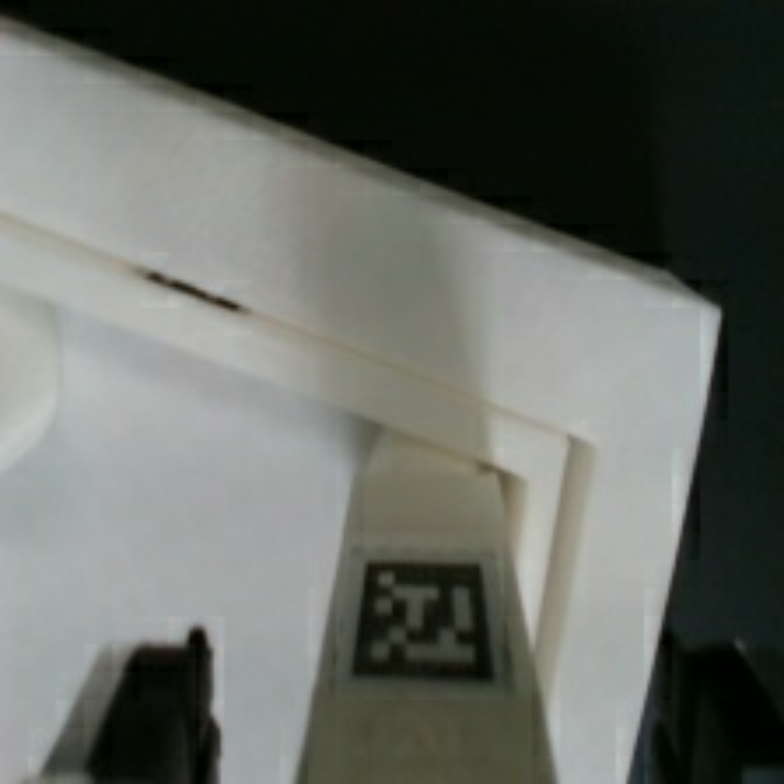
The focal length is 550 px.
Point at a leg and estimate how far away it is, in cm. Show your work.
Position in the image: (428, 579)
Endpoints: (333, 610), (519, 617)
Size in the image = sqrt((519 - 333)^2 + (617 - 610)^2) = 186 px
True size: about 2.8 cm
Distance = focal length * true size / size in the image = 550 * 2.8 / 186 = 8.3 cm
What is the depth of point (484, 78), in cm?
12.9
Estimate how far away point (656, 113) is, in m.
0.128
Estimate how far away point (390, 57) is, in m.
0.130
